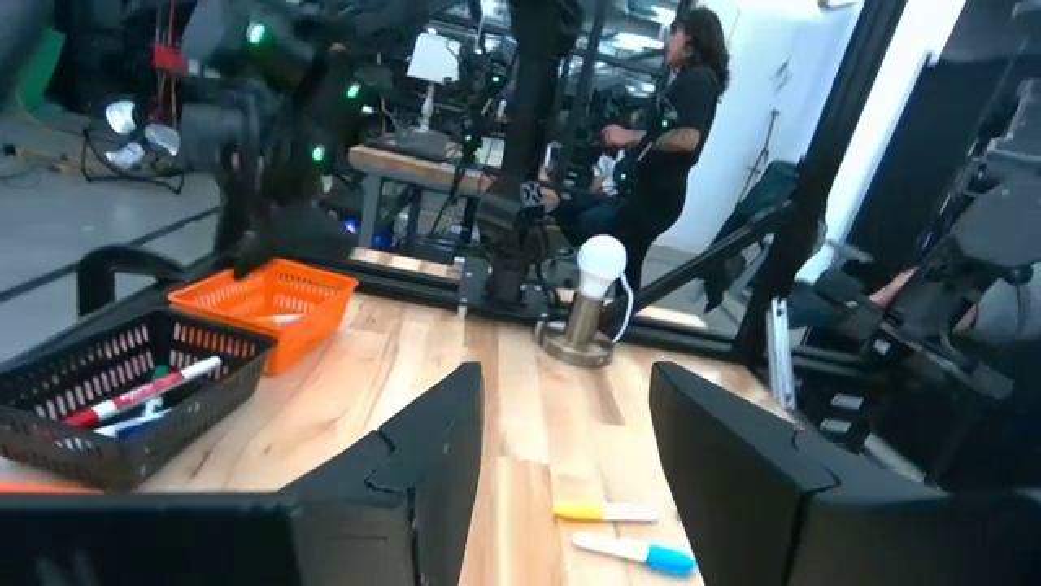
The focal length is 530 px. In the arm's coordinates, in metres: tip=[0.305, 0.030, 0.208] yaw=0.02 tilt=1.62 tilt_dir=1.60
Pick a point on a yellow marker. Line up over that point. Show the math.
Yellow marker: pixel (602, 511)
Where the gripper would land: below the image
Offset right in the image ≈ 0.085 m
Offset up in the image ≈ 0.237 m
Image right, in the arm's axes = (cos(yaw), sin(yaw)) = (cos(0.02), sin(0.02)) = (1.000, 0.020)
Image up, in the arm's axes = (-sin(yaw), cos(yaw)) = (-0.020, 1.000)
Move = offset right * image right + offset up * image up = 0.085 * (1.000, 0.020) + 0.237 * (-0.020, 1.000) = (0.080, 0.239) m
Goal = tip + move = (0.305, 0.030) + (0.080, 0.239) = (0.385, 0.269) m
Distance to move = sqrt(0.080^2 + 0.239^2) = 0.252 m
Lined up already (within 0.02 m)? 0.252 >= 0.02, so no
